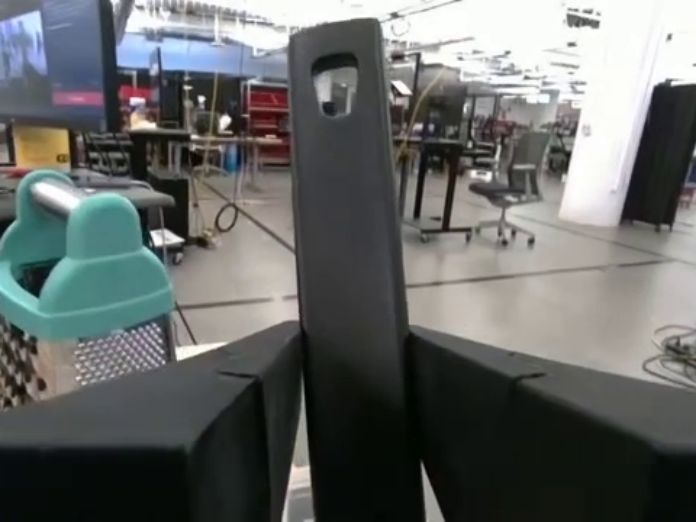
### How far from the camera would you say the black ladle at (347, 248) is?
3.6 in

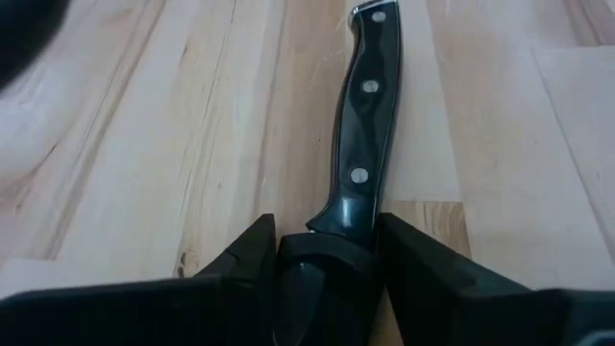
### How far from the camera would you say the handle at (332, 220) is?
3.6 in

